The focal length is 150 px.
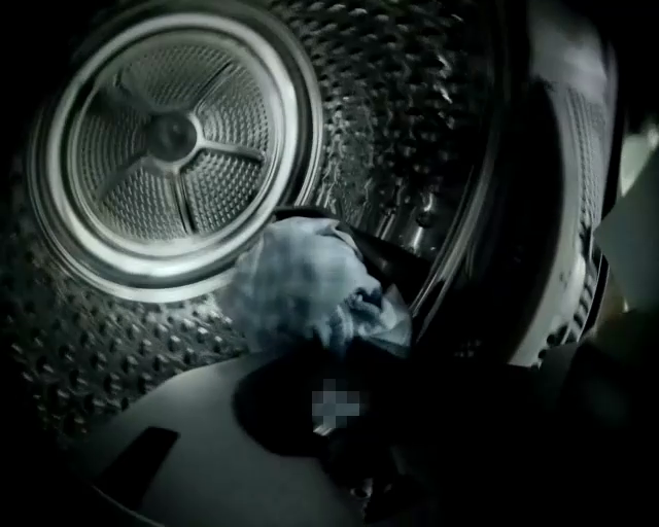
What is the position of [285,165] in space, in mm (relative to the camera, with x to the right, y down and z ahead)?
(-104, -212, 298)

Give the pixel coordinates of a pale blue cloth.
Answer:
(304, 288)

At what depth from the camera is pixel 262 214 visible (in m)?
0.296

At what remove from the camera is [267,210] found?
29.9 cm

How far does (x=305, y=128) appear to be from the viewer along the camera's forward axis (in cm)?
26.8

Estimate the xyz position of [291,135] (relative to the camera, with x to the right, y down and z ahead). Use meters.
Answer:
(-0.088, -0.269, 0.268)

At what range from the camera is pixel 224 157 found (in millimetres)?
217

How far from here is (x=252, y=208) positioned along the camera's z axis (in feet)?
0.956

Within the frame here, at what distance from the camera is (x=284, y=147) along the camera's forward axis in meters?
0.283

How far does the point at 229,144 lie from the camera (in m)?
0.210

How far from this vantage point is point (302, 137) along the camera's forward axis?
27.6 cm
